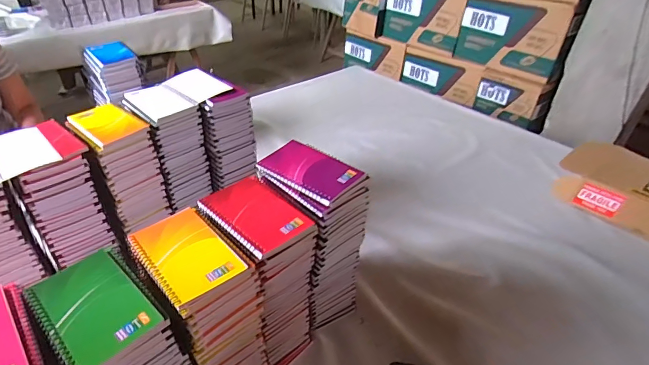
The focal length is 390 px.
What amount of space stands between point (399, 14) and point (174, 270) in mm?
1876

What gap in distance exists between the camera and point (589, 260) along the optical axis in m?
0.79

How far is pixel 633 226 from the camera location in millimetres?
837

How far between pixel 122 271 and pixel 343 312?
0.39 metres

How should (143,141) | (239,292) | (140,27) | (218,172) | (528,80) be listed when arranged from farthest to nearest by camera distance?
(140,27) > (528,80) > (218,172) > (143,141) > (239,292)

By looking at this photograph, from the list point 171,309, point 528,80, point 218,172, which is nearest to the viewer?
point 171,309

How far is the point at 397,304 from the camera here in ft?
2.23

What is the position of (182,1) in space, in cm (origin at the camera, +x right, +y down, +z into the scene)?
(-84.2, -105.9, 225.5)

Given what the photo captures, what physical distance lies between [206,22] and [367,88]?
1348 millimetres

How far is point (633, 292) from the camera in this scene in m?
0.73

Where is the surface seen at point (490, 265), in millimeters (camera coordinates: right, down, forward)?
(313, 160, 766)

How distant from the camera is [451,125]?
1.23 m

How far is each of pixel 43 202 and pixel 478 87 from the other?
1726mm

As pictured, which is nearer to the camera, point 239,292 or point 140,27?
point 239,292

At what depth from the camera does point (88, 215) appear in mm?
575

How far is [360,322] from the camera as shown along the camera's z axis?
64.9cm

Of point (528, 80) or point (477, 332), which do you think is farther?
point (528, 80)

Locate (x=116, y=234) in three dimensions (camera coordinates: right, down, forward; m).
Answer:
(-0.357, 0.089, 0.628)

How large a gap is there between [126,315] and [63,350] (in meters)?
0.06

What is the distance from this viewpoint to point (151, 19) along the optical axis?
6.843ft

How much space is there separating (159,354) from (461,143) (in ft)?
3.46

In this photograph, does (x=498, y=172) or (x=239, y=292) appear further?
(x=498, y=172)

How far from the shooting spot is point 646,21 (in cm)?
136.1
